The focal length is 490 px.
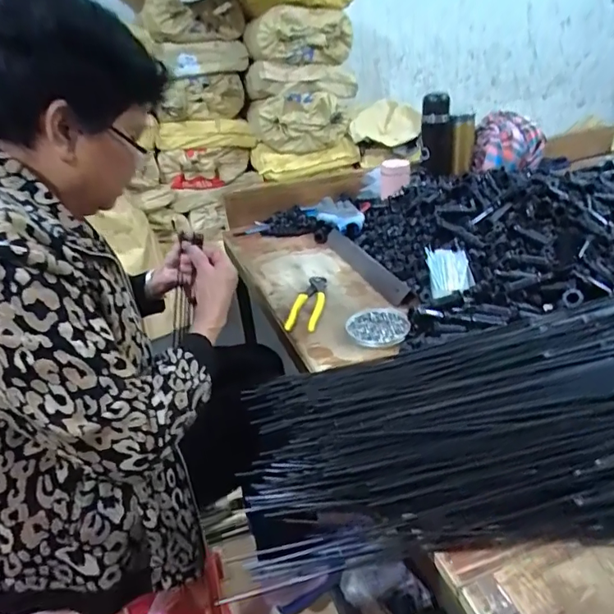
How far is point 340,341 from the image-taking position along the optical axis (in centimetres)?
69.2

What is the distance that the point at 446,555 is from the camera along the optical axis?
1.305ft

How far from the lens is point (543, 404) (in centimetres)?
44.5

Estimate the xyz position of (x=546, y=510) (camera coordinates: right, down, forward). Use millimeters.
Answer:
(192, 164, 391)

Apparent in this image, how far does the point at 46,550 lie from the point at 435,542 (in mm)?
484

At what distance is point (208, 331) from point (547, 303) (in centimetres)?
46.8

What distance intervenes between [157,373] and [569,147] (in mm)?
1210

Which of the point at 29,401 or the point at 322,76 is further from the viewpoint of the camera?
the point at 322,76

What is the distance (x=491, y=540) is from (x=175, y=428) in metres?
0.370

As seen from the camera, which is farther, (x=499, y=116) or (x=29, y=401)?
(x=499, y=116)

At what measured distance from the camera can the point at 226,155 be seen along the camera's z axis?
6.905 ft

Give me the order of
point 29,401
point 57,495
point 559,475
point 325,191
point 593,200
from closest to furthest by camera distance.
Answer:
point 559,475, point 29,401, point 57,495, point 593,200, point 325,191

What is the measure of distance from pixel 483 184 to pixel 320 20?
4.152ft

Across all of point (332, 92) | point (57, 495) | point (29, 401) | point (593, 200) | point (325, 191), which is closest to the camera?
point (29, 401)

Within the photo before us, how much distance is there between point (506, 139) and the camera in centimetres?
115.4

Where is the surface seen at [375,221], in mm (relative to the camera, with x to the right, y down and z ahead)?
(144, -180, 1023)

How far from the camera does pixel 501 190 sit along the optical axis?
33.92 inches

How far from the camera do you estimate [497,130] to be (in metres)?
1.163

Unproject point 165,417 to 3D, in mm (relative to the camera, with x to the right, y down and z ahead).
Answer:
(-168, 131, 577)

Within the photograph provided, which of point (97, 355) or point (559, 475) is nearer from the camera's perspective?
point (559, 475)

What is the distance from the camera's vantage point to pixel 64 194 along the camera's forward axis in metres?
0.637

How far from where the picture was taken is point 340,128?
199.8 cm

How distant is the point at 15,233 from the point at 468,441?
46.9 cm
